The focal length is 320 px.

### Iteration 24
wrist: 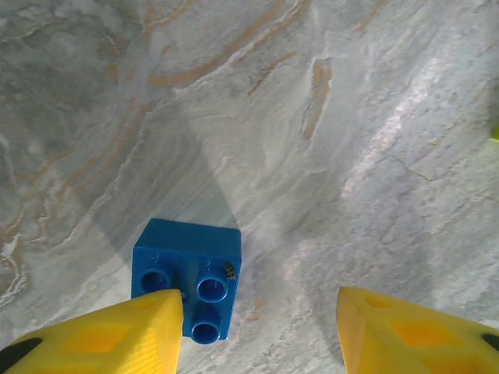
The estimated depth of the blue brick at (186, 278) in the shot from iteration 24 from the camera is 0.096 m.

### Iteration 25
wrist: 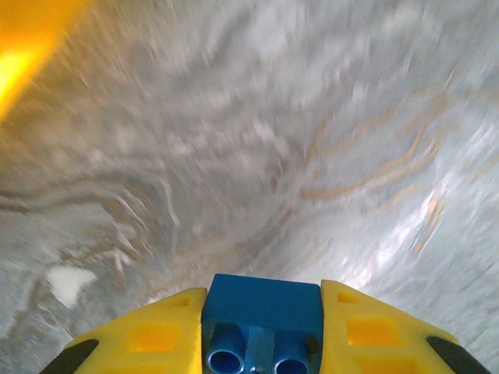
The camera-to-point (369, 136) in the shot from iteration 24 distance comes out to 0.101 m.

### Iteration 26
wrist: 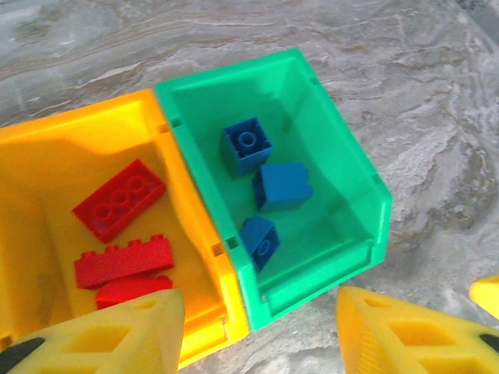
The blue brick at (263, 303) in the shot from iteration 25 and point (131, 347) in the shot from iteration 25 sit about 0.031 m from each other.
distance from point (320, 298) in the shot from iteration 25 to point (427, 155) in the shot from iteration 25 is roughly 0.070 m
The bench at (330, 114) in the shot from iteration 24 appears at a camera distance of 0.098 m.
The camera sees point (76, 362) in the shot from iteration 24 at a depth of 0.057 m.
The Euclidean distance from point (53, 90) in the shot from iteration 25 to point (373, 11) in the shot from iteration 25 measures 0.119 m.
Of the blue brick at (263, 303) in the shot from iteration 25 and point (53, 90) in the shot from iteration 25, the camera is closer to the blue brick at (263, 303) in the shot from iteration 25.
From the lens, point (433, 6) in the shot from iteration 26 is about 0.418 m away.
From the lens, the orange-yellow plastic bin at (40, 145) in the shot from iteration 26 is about 0.207 m away.
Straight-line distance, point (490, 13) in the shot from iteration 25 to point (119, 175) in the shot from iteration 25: 0.143 m.
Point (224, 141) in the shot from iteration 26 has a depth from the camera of 0.260 m.
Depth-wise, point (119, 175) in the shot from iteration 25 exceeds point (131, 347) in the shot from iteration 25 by 0.060 m.
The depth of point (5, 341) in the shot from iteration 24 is 0.124 m.
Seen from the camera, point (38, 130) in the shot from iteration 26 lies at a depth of 0.199 m.
